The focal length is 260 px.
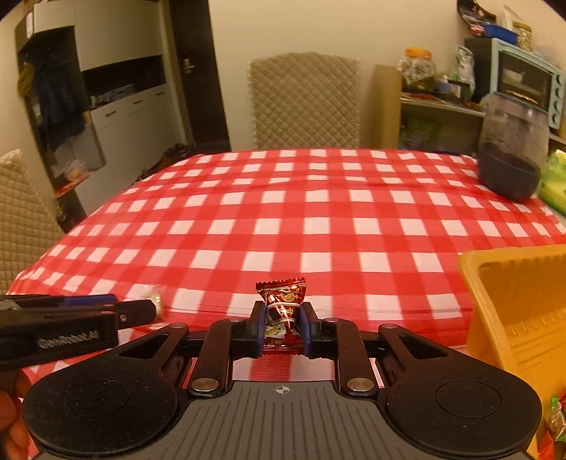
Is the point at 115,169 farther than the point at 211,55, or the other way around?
the point at 211,55

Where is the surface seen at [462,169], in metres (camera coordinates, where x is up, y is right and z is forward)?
(0.133, 0.321, 0.376)

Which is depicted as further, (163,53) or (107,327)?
(163,53)

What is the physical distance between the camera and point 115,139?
1.793m

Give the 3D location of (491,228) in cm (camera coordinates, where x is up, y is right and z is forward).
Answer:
(2.0, 25.9, 25.0)

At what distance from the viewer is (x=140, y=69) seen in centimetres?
197.6

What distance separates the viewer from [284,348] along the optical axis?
4.70 inches

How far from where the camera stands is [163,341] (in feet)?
0.266

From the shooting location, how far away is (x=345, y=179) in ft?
1.189

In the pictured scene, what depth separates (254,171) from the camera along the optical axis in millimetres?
412

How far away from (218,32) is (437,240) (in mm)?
1279

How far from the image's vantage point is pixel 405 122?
103.3 centimetres

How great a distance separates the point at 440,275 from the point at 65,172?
7.828 ft

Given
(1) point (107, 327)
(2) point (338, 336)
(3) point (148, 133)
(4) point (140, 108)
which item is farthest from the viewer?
(3) point (148, 133)

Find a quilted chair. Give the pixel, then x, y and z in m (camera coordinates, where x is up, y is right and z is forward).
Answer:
[304,103], at (0.534, 0.085, 0.900)

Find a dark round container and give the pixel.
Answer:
(509,170)

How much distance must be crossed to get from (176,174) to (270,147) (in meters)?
0.635

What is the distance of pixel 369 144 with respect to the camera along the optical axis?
1113 millimetres

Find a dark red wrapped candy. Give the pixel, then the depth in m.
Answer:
(283,308), 0.134 m

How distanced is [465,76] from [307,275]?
1131 millimetres

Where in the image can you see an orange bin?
[516,304]

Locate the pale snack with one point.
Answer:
(155, 295)
